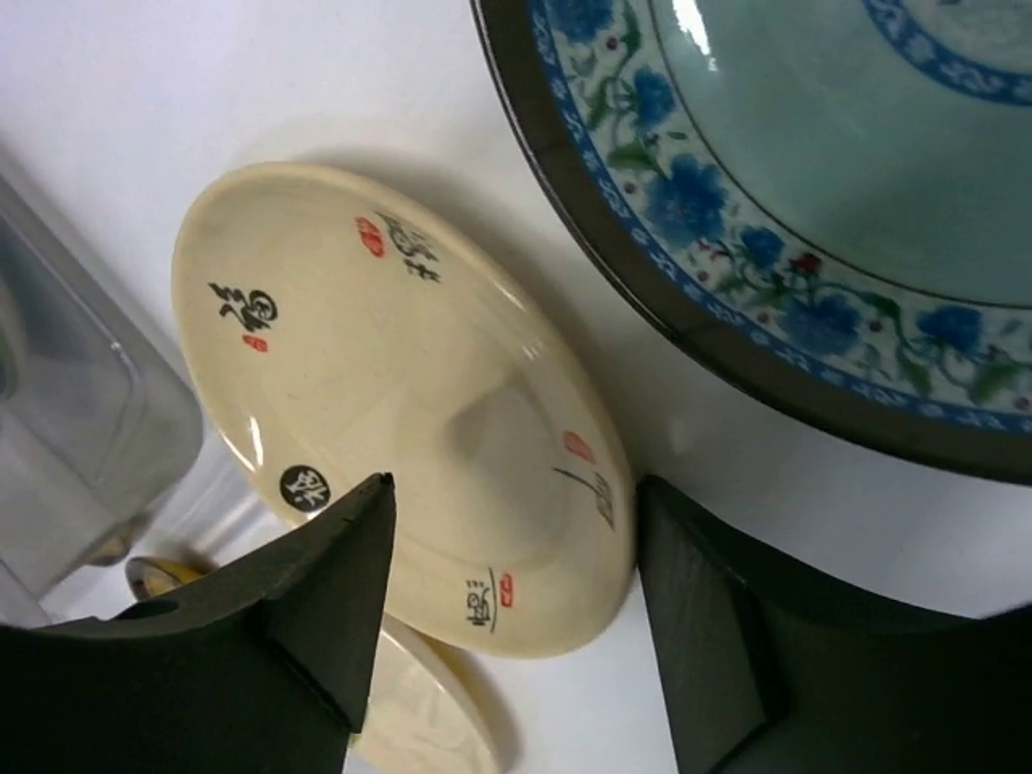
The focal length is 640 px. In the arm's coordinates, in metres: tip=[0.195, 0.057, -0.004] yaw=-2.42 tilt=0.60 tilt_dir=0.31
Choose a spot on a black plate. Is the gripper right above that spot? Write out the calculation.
Black plate: at (955, 447)
Spot straight below the gripper: (541, 458)
Error right in the picture: about 0.075 m
Error up in the picture: about 0.044 m
Picture right, in the arm's axes = (cos(yaw), sin(yaw)) = (cos(-2.42), sin(-2.42)) = (-0.751, -0.661)
Picture up, in the arm's axes = (-sin(yaw), cos(yaw)) = (0.661, -0.751)
Move = error right * picture right + error up * picture up = 0.075 * (-0.751, -0.661) + 0.044 * (0.661, -0.751) = (-0.027, -0.083) m
Target = tip + move = (0.195, 0.057) + (-0.027, -0.083) = (0.168, -0.026) m
Length of the move = sqrt((-0.027)^2 + (-0.083)^2) = 0.087 m
Lined up (within 0.02 m)? 0.087 >= 0.02, so no
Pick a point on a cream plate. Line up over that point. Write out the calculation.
Cream plate: at (357, 342)
Spot straight below the gripper: (541, 458)
Error right in the picture: about -0.057 m
Error up in the picture: about 0.015 m
Picture right, in the arm's axes = (cos(yaw), sin(yaw)) = (cos(-2.42), sin(-2.42)) = (-0.751, -0.661)
Picture up, in the arm's axes = (-sin(yaw), cos(yaw)) = (0.661, -0.751)
Move = error right * picture right + error up * picture up = -0.057 * (-0.751, -0.661) + 0.015 * (0.661, -0.751) = (0.053, 0.026) m
Target = tip + move = (0.195, 0.057) + (0.053, 0.026) = (0.248, 0.083) m
Length of the move = sqrt(0.053^2 + 0.026^2) = 0.059 m
Already lined up (within 0.02 m)? 0.059 >= 0.02, so no
